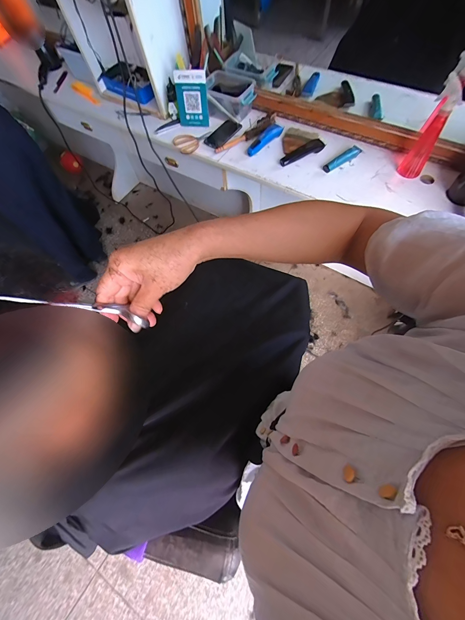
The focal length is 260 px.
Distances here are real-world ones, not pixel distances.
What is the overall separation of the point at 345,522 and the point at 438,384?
0.115 metres

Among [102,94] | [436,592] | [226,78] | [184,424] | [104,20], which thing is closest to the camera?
[436,592]

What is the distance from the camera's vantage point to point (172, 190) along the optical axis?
5.152 feet

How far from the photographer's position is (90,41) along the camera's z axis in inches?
37.29

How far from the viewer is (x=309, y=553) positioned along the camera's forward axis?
18.2cm

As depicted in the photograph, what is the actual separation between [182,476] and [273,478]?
218 mm

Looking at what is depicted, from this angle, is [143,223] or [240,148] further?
[143,223]

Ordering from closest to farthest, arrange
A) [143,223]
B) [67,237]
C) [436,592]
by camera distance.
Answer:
[436,592] < [67,237] < [143,223]

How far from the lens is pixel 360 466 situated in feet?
0.611

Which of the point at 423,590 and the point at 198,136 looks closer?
the point at 423,590

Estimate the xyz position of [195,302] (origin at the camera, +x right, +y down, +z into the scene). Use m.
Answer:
(-0.105, -0.020, 0.736)

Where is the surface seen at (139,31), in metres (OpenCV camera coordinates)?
(-0.302, -0.904, 0.842)

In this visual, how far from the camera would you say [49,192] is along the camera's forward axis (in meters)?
1.194

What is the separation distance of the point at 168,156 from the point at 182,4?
464 mm

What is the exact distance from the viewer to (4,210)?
1117 millimetres

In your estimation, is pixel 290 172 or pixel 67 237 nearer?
pixel 290 172

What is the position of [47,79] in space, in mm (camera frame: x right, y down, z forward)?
(-879, -1097, 1234)

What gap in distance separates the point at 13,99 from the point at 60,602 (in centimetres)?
293.0

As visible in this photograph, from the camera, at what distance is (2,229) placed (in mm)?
1183

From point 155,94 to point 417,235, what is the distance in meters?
1.174

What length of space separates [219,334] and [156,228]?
1286 millimetres

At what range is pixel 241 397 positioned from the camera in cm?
56.1

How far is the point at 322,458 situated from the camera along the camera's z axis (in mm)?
215
